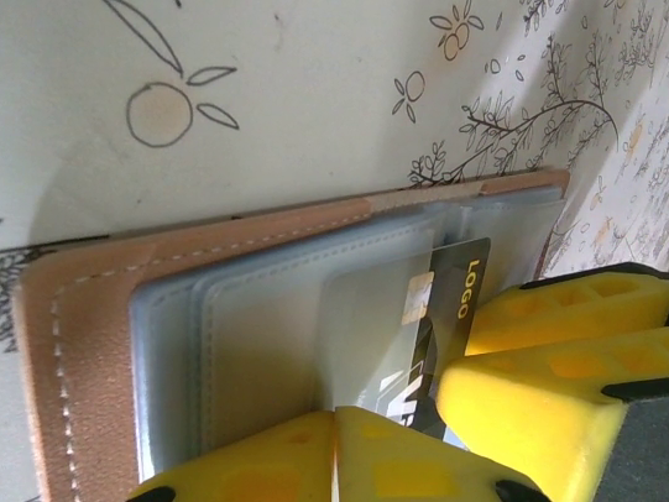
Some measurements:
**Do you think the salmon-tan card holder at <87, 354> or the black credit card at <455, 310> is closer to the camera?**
the salmon-tan card holder

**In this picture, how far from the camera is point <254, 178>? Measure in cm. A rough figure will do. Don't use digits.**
seven centimetres

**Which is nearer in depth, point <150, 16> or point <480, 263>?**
point <150, 16>

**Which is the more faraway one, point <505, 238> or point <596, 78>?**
point <596, 78>

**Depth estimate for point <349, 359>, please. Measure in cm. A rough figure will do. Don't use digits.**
nine centimetres

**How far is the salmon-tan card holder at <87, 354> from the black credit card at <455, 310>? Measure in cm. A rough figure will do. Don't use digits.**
nine centimetres

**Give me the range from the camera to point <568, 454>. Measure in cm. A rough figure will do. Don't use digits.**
nine centimetres

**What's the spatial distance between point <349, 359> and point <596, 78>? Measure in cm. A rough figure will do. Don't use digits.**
fourteen centimetres

